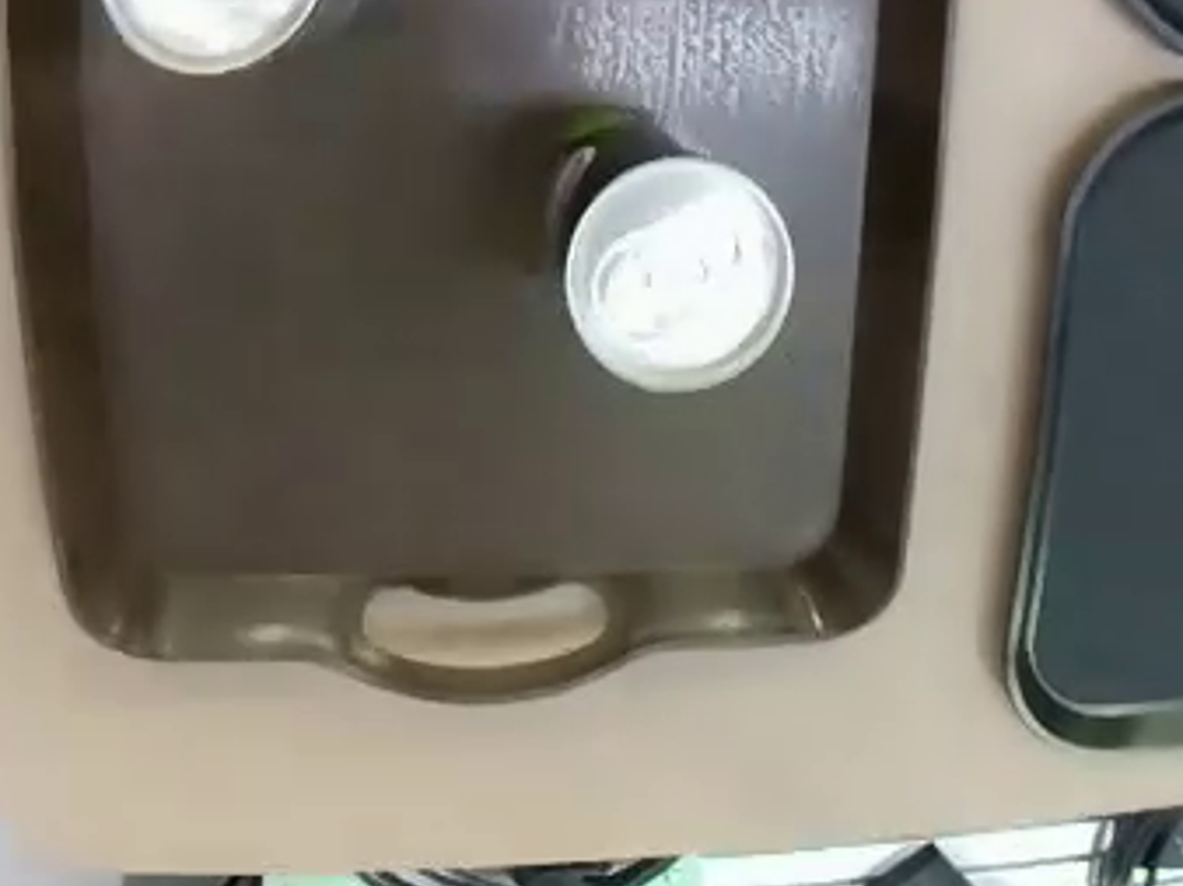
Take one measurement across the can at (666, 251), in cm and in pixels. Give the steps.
Physical size ≈ 5.2 cm
Opposite edges: (603, 363), (718, 162)
Size in pixels = √((718 - 603)² + (363 - 162)²) = 232 px
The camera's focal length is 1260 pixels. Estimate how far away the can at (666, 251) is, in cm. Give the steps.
Distance = focal length · physical size / size in pixels = 1260 · 5.2 / 232 = 28.2 cm
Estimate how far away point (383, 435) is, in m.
0.403
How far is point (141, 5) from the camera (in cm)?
22.5
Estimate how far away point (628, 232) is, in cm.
27.0
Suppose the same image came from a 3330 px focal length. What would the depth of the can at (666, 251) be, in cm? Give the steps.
Distance = focal length · physical size / size in pixels = 3330 · 5.2 / 232 = 74.6 cm
